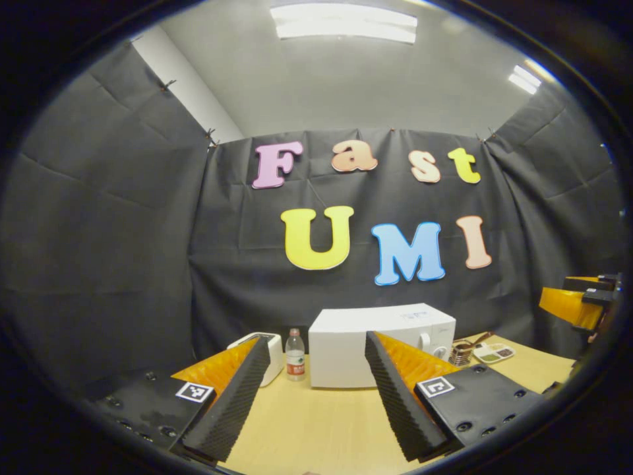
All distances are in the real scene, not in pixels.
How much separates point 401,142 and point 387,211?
1.972 ft

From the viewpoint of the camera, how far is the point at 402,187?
1063 millimetres

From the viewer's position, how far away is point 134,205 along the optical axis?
0.633 metres

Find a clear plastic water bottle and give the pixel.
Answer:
(295,356)

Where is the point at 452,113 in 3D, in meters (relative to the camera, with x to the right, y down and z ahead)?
(1.626, -1.690, 1.704)

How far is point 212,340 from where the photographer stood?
88.9 centimetres

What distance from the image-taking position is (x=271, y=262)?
3.169ft

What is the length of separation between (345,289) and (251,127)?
2747 millimetres

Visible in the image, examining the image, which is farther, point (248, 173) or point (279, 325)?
point (248, 173)

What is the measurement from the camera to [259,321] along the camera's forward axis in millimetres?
901

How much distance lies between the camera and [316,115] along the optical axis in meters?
2.258

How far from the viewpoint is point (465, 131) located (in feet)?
6.169

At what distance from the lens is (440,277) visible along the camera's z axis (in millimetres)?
897

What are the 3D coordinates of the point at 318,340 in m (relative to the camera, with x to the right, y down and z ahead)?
(0.008, 0.331, 0.536)

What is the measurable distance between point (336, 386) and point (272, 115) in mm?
3000

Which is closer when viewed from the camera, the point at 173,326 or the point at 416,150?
the point at 173,326

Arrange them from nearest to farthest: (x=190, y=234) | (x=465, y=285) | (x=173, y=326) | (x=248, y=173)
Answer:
(x=173, y=326), (x=465, y=285), (x=190, y=234), (x=248, y=173)

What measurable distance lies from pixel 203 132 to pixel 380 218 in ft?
4.355
